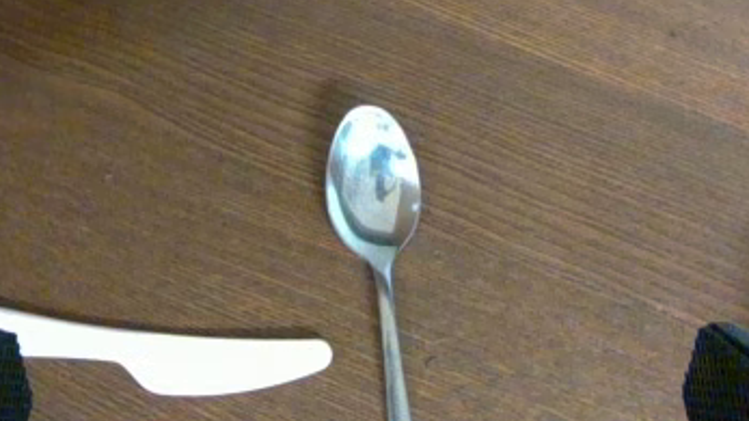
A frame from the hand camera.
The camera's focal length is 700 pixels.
> Tell me the along-axis distance from the gripper's tips to the white knife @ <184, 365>. Use centimeters. Format: JSON
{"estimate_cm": 13.4}
> The white knife, left of the hand or right of it? Format: JSON
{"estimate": "left"}
> Estimate how far from the lens the spoon @ <372, 163> is. Use centimeters. Format: JSON
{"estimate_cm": 29.6}
